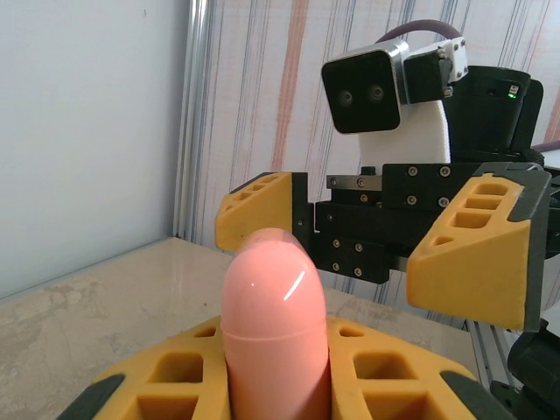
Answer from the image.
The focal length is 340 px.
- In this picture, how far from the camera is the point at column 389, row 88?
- About 167 millimetres.
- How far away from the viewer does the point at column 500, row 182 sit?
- About 128 millimetres.
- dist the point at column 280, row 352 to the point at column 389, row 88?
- About 147 millimetres.
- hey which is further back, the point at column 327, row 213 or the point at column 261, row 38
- The point at column 261, row 38.
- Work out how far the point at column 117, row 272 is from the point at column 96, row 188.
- About 206 millimetres.
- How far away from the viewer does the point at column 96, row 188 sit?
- About 754 millimetres.
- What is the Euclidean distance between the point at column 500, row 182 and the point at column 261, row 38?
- About 770 millimetres.
